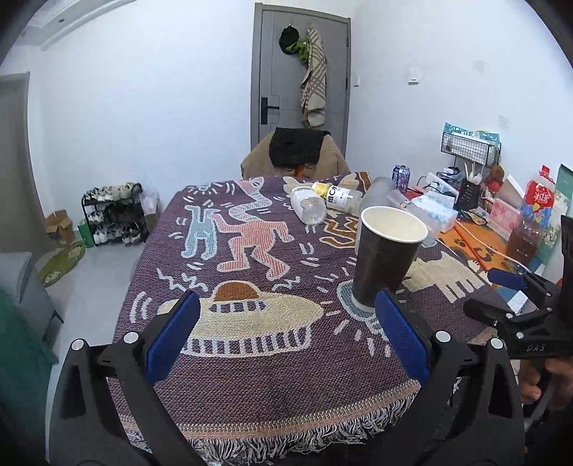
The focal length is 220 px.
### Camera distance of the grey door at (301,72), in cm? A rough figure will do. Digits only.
153

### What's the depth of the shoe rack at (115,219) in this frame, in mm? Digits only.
1527

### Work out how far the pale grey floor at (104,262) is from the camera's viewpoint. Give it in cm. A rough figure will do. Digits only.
141

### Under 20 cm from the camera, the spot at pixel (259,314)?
No.

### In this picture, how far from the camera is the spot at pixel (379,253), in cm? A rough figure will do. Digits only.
23

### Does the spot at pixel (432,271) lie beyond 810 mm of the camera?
No.

